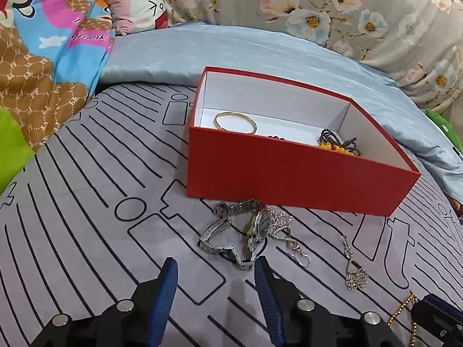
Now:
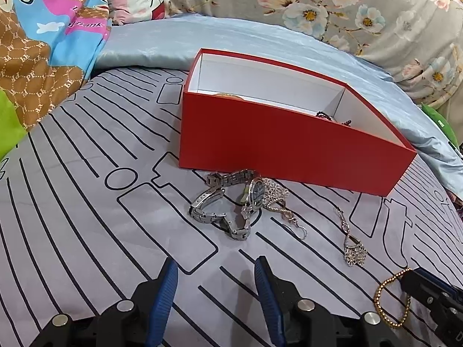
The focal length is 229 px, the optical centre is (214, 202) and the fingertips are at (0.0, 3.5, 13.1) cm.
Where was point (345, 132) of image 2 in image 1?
[349, 160]
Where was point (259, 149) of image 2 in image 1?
[265, 179]
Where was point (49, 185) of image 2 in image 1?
[60, 214]
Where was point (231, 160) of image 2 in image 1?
[238, 190]
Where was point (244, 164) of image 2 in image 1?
[251, 193]
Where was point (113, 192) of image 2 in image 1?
[123, 224]
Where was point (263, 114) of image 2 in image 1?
[270, 147]
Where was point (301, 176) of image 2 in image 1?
[306, 202]
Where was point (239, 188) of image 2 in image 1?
[246, 217]
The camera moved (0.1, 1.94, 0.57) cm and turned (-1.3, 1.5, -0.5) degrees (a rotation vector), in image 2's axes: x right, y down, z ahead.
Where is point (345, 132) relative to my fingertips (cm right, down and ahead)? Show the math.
Same point in image 1: (349, 160)
Lens distortion: too large to triangulate
Depth by eye ~ 14.9 cm
Right of the camera ~ 10.0 cm
Down from the camera ~ -5.3 cm
Offset = (right, down, depth) - fingertips = (10.0, -5.3, 14.9) - (0.0, 3.5, 13.1) = (10.0, -8.8, 1.8) cm
Between the fingers? no
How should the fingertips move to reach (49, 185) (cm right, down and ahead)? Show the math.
Same point in image 1: (60, 214)
Lens distortion: too large to triangulate
Depth by eye ~ 15.0 cm
Right of the camera ~ -13.4 cm
Down from the camera ~ -1.4 cm
Offset = (right, down, depth) - fingertips = (-13.4, -1.4, 15.0) - (0.0, 3.5, 13.1) = (-13.4, -4.9, 1.9) cm
Between the fingers? no
